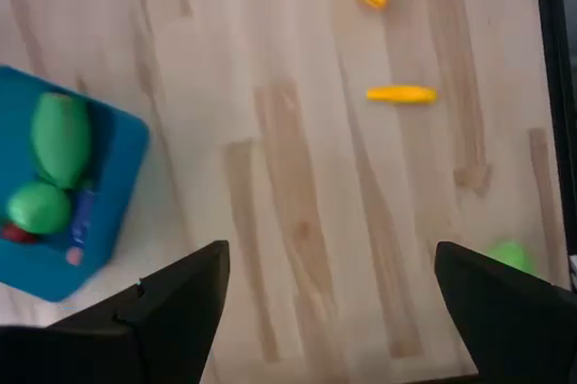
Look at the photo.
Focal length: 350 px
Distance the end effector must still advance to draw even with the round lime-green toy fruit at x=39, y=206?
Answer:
21.7 cm.
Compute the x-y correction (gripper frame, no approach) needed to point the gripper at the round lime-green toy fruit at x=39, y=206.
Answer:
Left 27.1 cm and down 7.0 cm.
